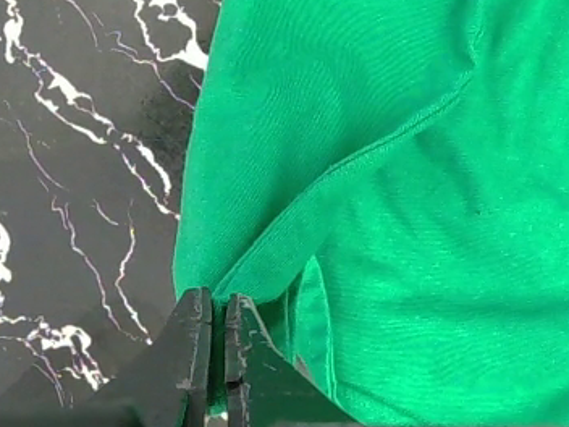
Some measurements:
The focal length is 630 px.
Input: Nearer to camera: the point at (361, 288), or the point at (319, 91)? Return JSON.
Output: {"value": "point at (319, 91)"}
Input: I need the actual distance from the point at (488, 31) to the point at (319, 91), not the on-screen one. I need it in centimetres. Return JSON.
Output: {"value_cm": 7.3}
Input: From this vantage point, how far off is the point at (282, 141)? I need it in centimetres. Return JSON.
Output: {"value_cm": 23.0}
Input: Is it the point at (387, 232) or the point at (59, 236) that's closer to the camera? Return JSON.
Output: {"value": "point at (387, 232)"}
Input: Please report the distance between the lens and the point at (476, 162). I need it in centimetres. Return JSON.
Output: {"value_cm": 26.2}
